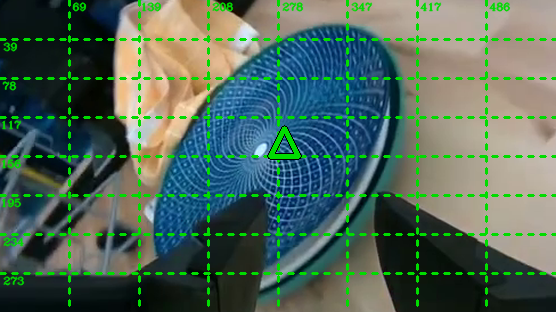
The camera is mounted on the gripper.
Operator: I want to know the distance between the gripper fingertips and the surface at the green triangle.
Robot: 182 millimetres
